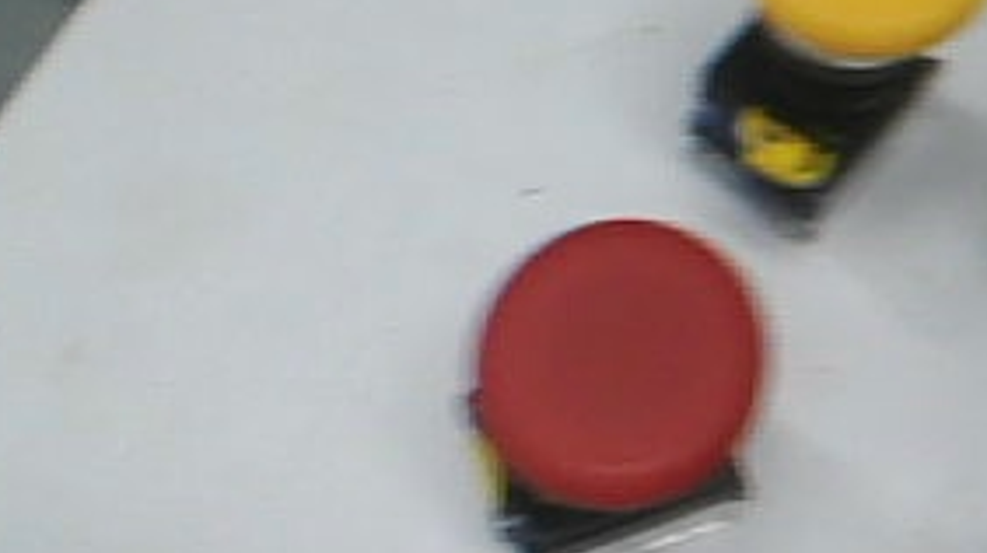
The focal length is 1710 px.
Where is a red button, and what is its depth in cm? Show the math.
Pixel: (621, 344)
Opposite edges: (619, 222), (619, 509)
Size in the image = 509 − 222 = 287 px
Actual size ≈ 3.7 cm
Distance = focal length × actual size ÷ size in the image = 1710 × 3.7 ÷ 287 = 22.0 cm
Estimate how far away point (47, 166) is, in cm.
29.5
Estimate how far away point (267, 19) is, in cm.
30.6
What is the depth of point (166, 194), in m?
0.295
